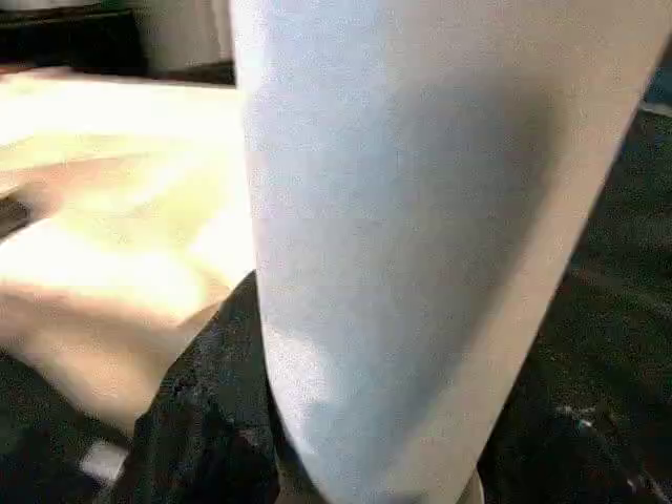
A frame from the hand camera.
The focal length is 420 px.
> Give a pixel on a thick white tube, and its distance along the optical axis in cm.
(x=420, y=210), 4.6 centimeters
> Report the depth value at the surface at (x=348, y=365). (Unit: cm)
Around 6.1 centimeters
